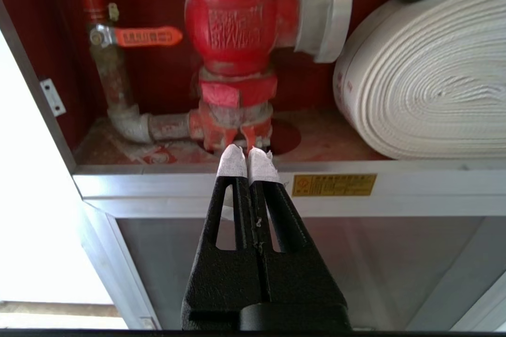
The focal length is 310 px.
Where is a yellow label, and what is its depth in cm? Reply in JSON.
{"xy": [333, 185], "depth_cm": 35.3}
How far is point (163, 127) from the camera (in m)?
0.410
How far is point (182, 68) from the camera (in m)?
0.440
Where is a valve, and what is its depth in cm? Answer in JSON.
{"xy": [237, 42], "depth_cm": 29.9}
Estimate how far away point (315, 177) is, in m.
0.348
